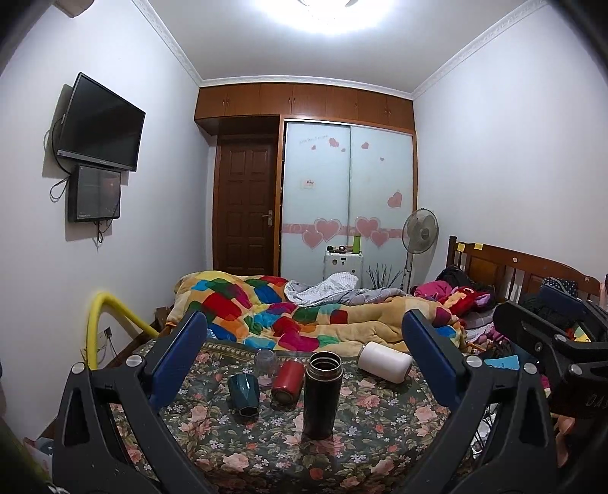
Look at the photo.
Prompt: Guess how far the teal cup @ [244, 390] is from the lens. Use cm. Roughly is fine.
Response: 42

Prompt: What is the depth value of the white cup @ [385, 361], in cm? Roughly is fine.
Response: 52

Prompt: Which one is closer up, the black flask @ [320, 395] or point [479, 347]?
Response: black flask @ [320, 395]

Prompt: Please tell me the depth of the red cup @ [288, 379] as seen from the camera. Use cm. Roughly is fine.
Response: 47

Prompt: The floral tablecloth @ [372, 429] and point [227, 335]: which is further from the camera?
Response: point [227, 335]

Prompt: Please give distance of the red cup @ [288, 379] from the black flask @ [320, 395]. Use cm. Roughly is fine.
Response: 18

